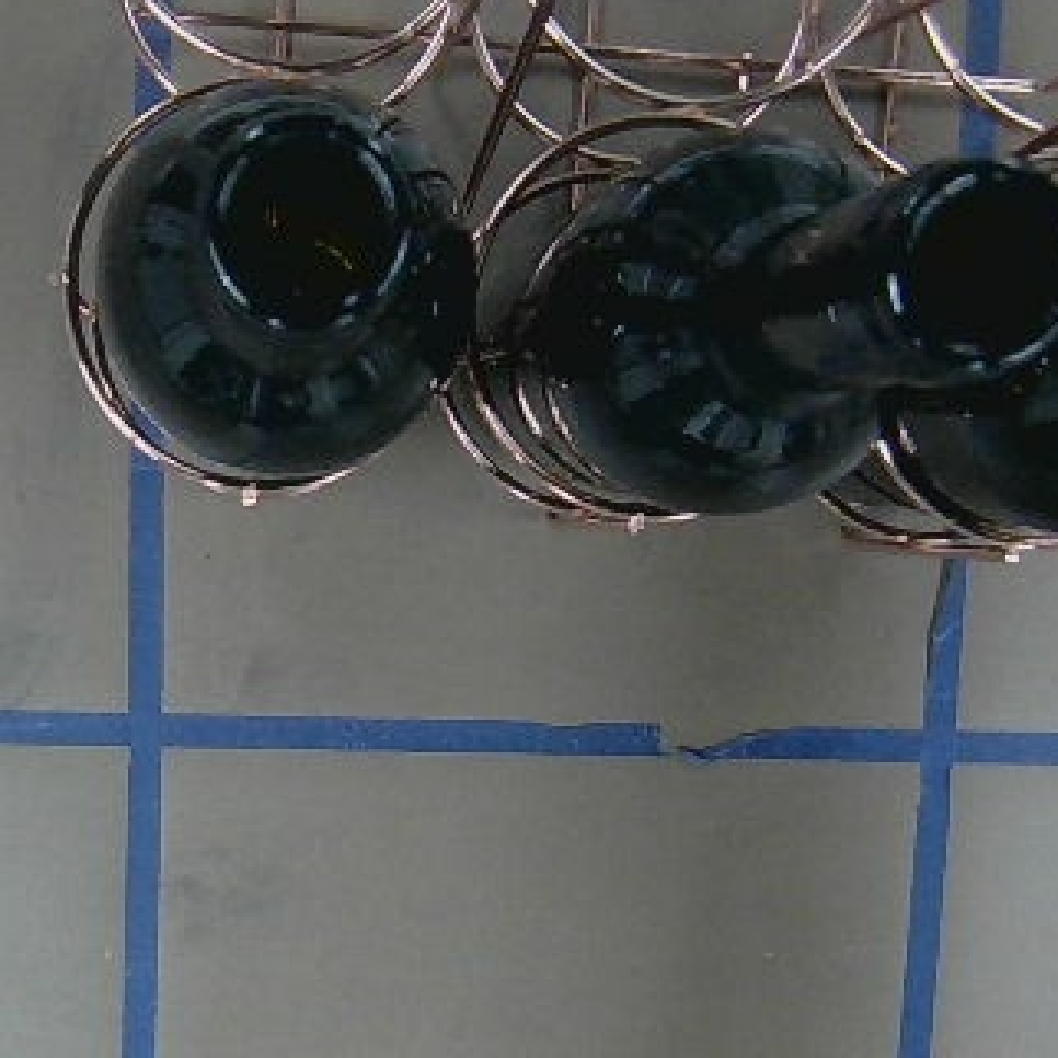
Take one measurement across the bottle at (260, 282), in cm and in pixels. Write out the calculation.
Real size: about 6.8 cm
Opposite edges: (100, 282), (474, 282)
Size in pixels = 474 - 100 = 374 px
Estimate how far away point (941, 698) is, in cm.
45.4
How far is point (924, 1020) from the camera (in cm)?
46.6
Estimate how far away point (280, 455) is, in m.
0.28
